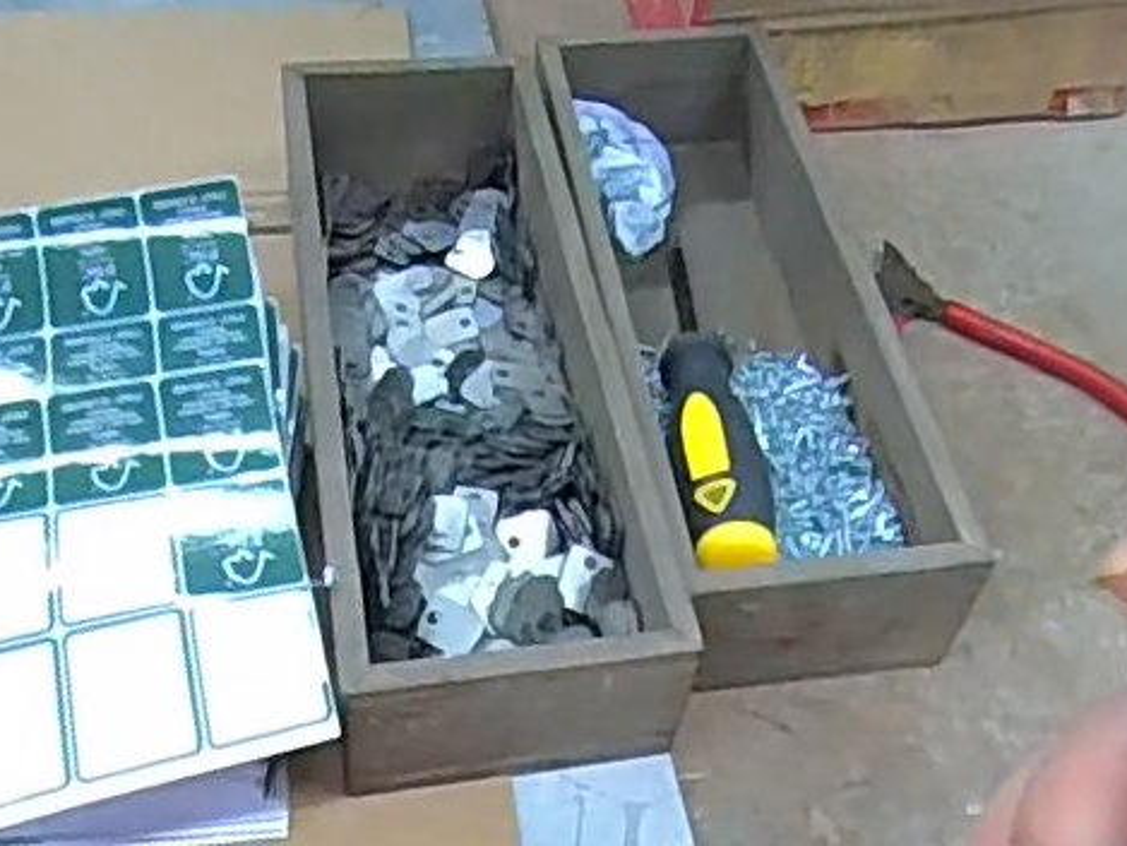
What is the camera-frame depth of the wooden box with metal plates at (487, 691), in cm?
48.2
